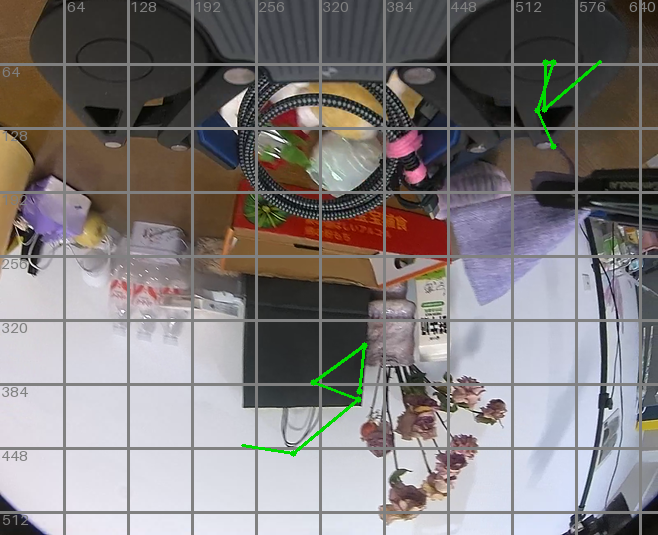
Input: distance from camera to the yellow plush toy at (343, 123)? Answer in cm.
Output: 19.6
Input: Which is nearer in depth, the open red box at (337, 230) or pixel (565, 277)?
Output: open red box at (337, 230)
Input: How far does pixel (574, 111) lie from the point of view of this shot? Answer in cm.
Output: 5.6
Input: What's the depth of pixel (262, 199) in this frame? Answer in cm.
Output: 35.9
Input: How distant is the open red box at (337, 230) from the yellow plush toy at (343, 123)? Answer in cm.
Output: 19.8
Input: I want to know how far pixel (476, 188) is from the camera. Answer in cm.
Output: 29.3
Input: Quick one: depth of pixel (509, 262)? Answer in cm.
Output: 21.1
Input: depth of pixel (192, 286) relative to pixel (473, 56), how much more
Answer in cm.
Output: 49.6
